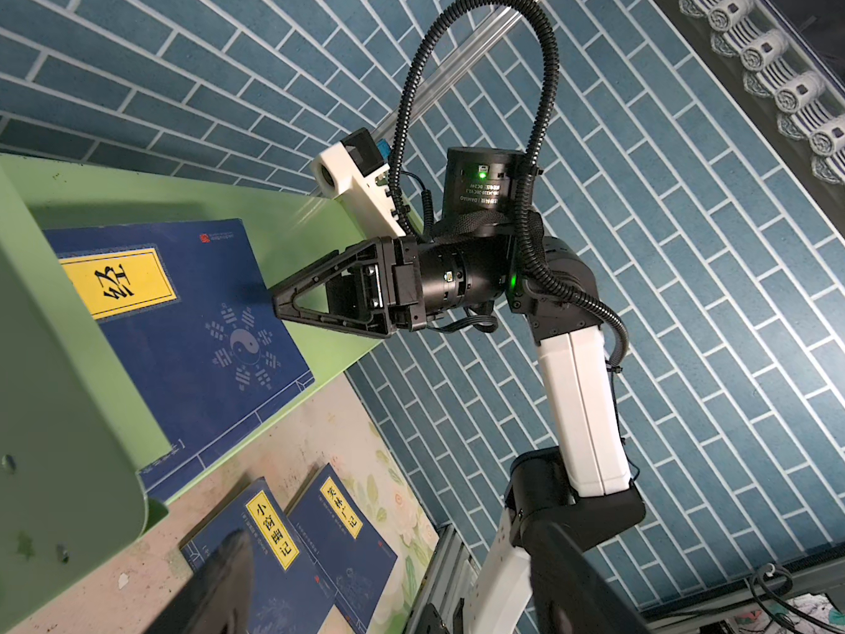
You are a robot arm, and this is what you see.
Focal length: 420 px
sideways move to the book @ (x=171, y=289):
12.5 cm left
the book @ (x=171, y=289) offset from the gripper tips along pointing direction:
16.3 cm
